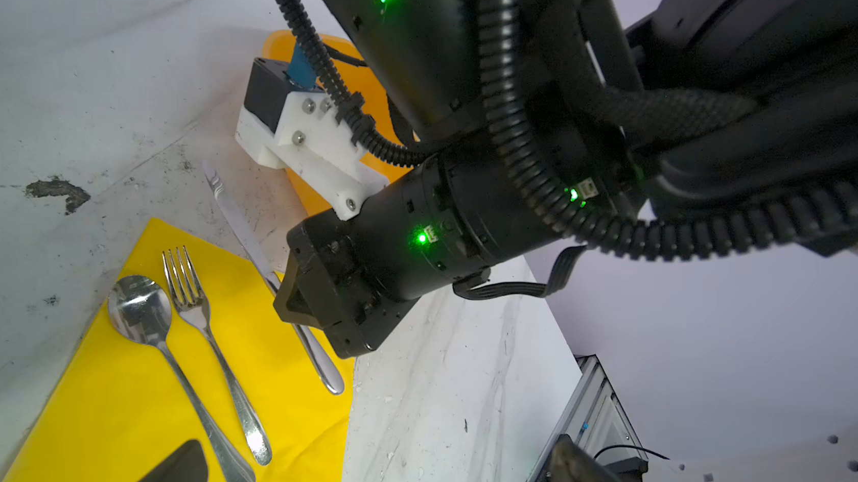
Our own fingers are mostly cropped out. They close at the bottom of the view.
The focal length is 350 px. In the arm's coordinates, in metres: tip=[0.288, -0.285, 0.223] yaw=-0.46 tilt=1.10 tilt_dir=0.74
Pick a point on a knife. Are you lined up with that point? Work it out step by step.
Knife: at (325, 366)
Spot straight below the gripper: (207, 472)
Error right in the picture ≈ 0.066 m
Error up in the picture ≈ 0.070 m
Picture right, in the arm's axes = (cos(yaw), sin(yaw)) = (cos(-0.46), sin(-0.46)) = (0.896, -0.444)
Picture up, in the arm's axes = (-sin(yaw), cos(yaw)) = (0.444, 0.896)
Move = error right · picture right + error up · picture up = 0.066 · (0.896, -0.444) + 0.070 · (0.444, 0.896) = (0.090, 0.033) m
Goal = tip + move = (0.288, -0.285) + (0.090, 0.033) = (0.378, -0.252) m
Distance to move = √(0.090² + 0.033²) = 0.096 m
Lined up (within 0.02 m)? 0.096 ≥ 0.02, so no
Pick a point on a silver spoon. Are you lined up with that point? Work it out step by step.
Silver spoon: at (138, 305)
Spot straight below the gripper: (207, 472)
Error right in the picture ≈ -0.068 m
Error up in the picture ≈ 0.092 m
Picture right, in the arm's axes = (cos(yaw), sin(yaw)) = (cos(-0.46), sin(-0.46)) = (0.896, -0.444)
Picture up, in the arm's axes = (-sin(yaw), cos(yaw)) = (0.444, 0.896)
Move = error right · picture right + error up · picture up = -0.068 · (0.896, -0.444) + 0.092 · (0.444, 0.896) = (-0.020, 0.113) m
Goal = tip + move = (0.288, -0.285) + (-0.020, 0.113) = (0.268, -0.172) m
Distance to move = √((-0.020)² + 0.113²) = 0.115 m
Lined up (within 0.02 m)? 0.115 ≥ 0.02, so no
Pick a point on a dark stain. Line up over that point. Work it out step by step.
Dark stain: at (42, 188)
Spot straight below the gripper: (207, 472)
Error right in the picture ≈ -0.143 m
Error up in the picture ≈ 0.159 m
Picture right, in the arm's axes = (cos(yaw), sin(yaw)) = (cos(-0.46), sin(-0.46)) = (0.896, -0.444)
Picture up, in the arm's axes = (-sin(yaw), cos(yaw)) = (0.444, 0.896)
Move = error right · picture right + error up · picture up = -0.143 · (0.896, -0.444) + 0.159 · (0.444, 0.896) = (-0.058, 0.206) m
Goal = tip + move = (0.288, -0.285) + (-0.058, 0.206) = (0.230, -0.079) m
Distance to move = √((-0.058)² + 0.206²) = 0.214 m
Lined up before moving (within 0.02 m)? 0.214 ≥ 0.02, so no
